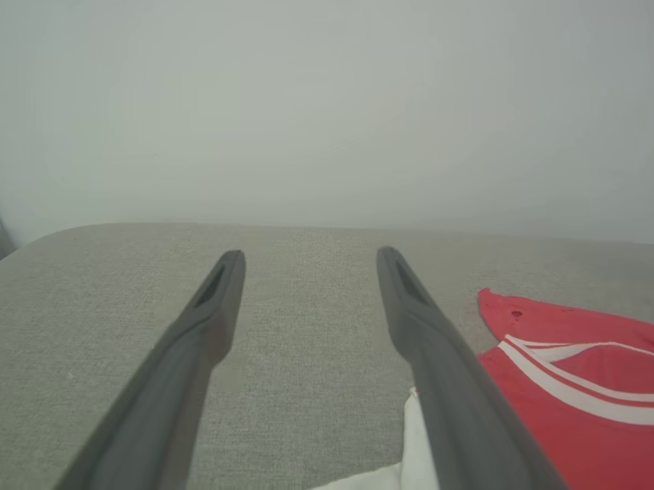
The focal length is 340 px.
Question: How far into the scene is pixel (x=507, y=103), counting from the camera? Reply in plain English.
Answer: The camera is 54.2 centimeters from pixel (x=507, y=103).

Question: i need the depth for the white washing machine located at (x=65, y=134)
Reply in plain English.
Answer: I don't see a white washing machine.

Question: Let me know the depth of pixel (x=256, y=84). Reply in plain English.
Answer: About 52.2 centimeters.

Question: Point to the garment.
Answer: (x=608, y=409)

